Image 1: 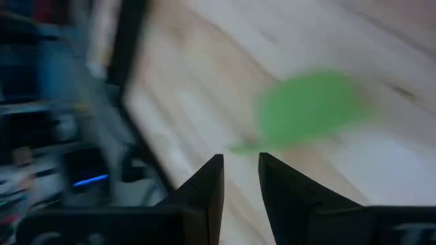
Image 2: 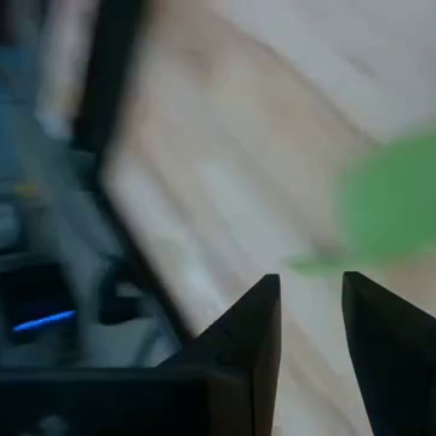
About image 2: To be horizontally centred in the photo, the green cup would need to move left.
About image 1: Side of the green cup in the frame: right.
